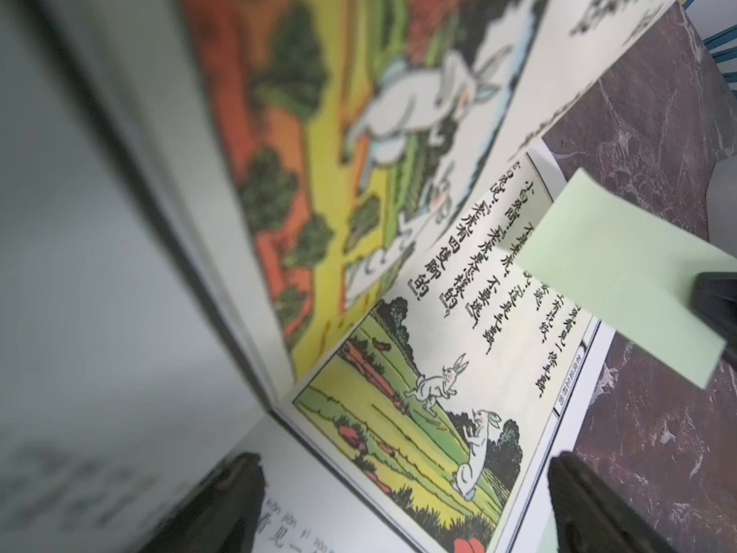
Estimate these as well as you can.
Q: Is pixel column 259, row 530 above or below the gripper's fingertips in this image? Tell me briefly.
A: In the image, pixel column 259, row 530 is below the gripper's fingertips.
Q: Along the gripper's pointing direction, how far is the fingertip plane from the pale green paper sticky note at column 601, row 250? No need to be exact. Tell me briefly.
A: 8 centimetres from the fingertips.
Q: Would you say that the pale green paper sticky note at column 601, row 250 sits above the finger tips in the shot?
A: Yes.
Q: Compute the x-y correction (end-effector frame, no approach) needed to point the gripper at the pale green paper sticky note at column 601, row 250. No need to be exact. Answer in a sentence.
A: 9 centimetres to the right and 2 centimetres up should do it.
